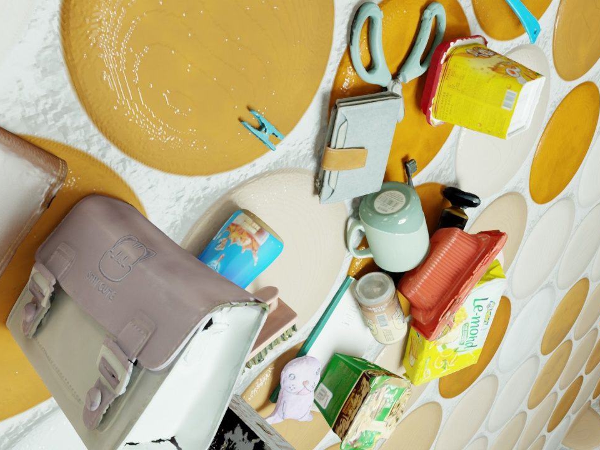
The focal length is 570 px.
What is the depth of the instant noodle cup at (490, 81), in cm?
74.3
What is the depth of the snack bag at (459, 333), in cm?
102.4
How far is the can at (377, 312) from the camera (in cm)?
85.0
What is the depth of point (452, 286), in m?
0.79
